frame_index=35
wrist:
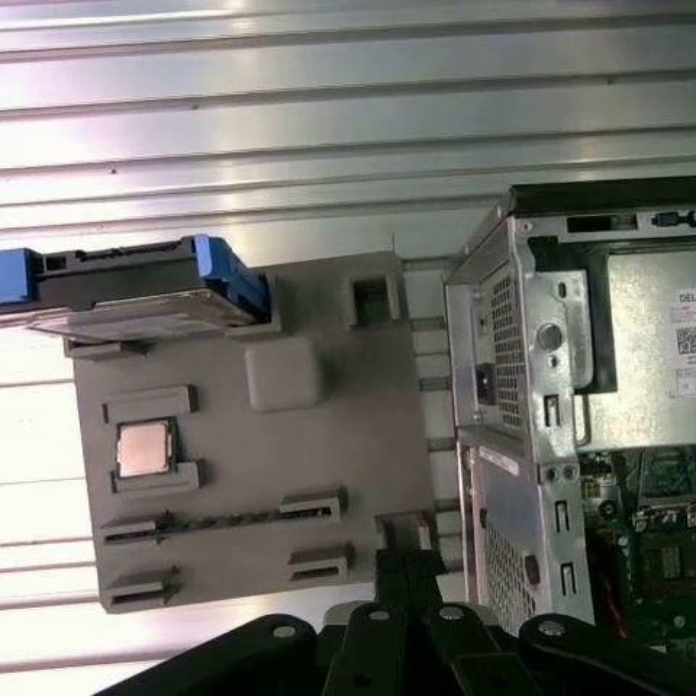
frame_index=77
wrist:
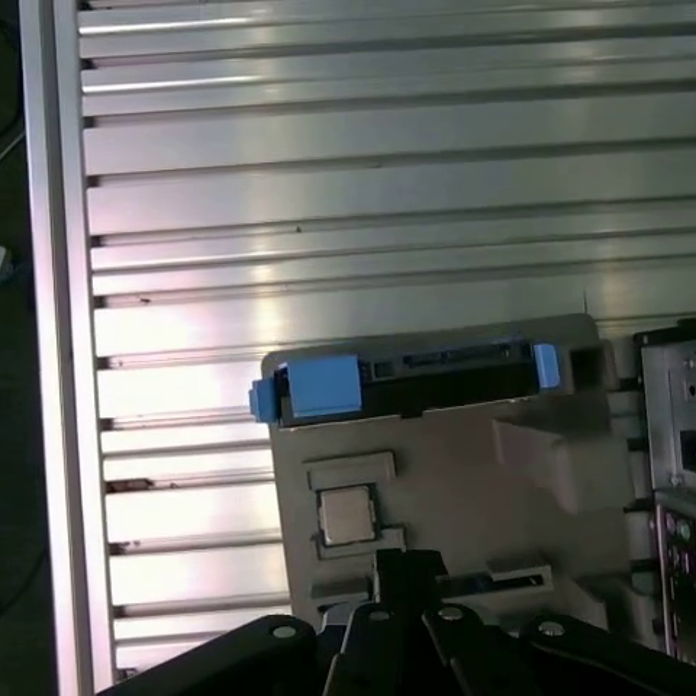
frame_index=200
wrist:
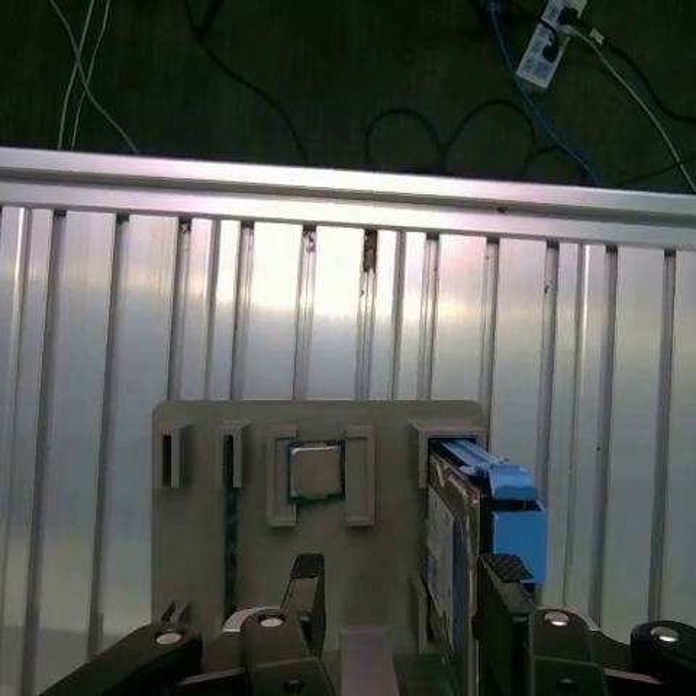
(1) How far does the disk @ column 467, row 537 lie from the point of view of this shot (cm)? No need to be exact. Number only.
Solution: 23
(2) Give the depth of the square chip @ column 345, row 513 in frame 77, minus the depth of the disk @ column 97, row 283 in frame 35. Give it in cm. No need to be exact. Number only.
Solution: 13
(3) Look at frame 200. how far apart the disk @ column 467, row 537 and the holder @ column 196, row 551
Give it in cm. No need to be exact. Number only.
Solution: 20
